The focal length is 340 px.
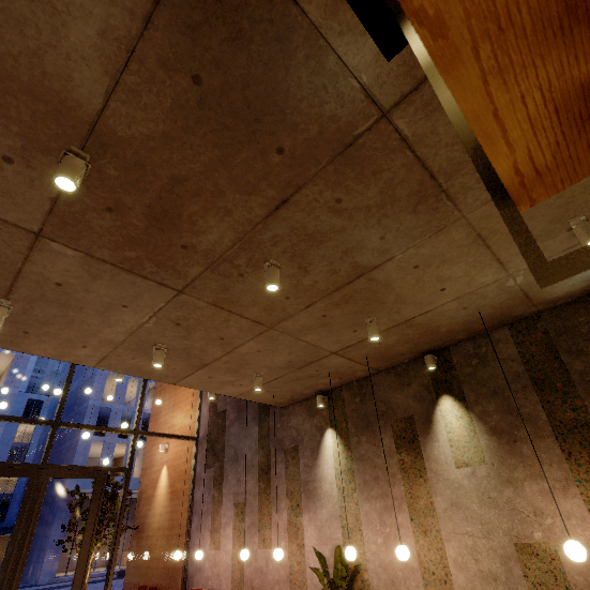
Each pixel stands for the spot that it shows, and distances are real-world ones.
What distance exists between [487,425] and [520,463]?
0.65 m

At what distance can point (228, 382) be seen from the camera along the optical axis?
7.02 metres

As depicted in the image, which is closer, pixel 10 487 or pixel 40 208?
pixel 40 208

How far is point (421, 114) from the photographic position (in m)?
2.65

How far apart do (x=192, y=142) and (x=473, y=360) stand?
5454 mm

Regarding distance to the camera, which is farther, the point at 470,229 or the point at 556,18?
the point at 470,229

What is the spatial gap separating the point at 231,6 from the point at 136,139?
115 centimetres

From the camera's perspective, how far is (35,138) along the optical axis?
2.65m

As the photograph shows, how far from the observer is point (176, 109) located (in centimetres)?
253

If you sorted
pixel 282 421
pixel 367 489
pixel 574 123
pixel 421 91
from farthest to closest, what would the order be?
pixel 282 421, pixel 367 489, pixel 421 91, pixel 574 123

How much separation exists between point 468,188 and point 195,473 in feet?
35.3

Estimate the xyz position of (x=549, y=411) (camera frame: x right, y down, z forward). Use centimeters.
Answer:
(367, 169, 478)

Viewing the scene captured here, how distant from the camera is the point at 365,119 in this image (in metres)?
2.66

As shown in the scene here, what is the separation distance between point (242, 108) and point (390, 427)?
5918 millimetres

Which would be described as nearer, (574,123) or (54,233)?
(574,123)

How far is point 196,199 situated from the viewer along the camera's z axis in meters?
3.19

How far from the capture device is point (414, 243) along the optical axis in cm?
384

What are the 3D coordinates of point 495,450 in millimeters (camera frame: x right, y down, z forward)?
(3067, 2386, 5068)

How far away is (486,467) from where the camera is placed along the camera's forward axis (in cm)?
506

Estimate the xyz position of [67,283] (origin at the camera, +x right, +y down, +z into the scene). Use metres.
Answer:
(-2.64, -0.13, 4.06)

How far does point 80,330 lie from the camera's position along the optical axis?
195 inches

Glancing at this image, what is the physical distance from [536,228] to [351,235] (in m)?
2.06

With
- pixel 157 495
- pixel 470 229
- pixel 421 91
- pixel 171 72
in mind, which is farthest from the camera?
pixel 157 495
